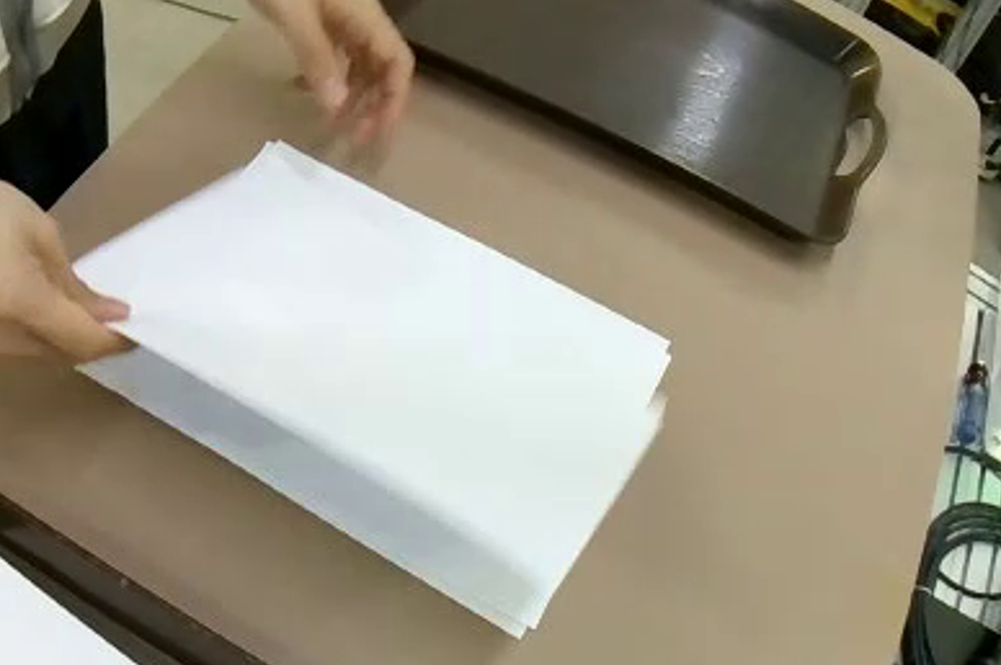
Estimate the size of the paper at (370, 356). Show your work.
Actual size ≈ 32.4 cm
Edge pixels: (146, 223), (611, 499)
Size in the image = √((611 - 146)² + (499 - 223)²) = 541 px
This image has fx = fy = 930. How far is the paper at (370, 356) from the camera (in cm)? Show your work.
Distance from the camera = focal length × actual size / size in the image = 930 × 32.4 / 541 = 55.7 cm
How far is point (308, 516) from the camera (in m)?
0.496
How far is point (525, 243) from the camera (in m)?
0.590
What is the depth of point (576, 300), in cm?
57.5
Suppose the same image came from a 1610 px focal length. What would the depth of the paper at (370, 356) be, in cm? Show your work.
Distance from the camera = focal length × actual size / size in the image = 1610 × 32.4 / 541 = 96.4 cm
